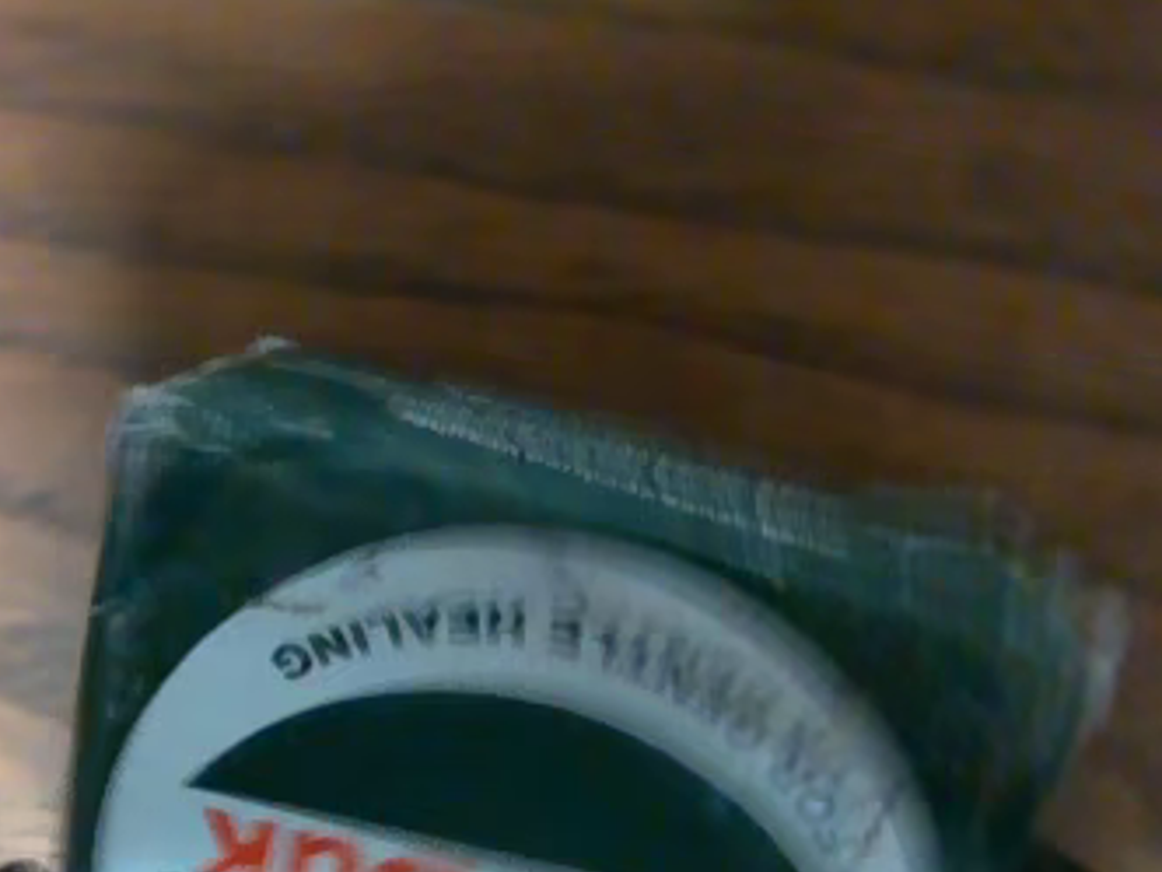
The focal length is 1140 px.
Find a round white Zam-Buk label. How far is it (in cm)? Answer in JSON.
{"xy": [516, 838], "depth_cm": 7.4}
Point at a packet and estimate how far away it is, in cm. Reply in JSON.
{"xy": [586, 723], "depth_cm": 7.2}
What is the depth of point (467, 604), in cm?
7.2
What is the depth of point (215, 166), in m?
0.092
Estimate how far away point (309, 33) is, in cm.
8.9
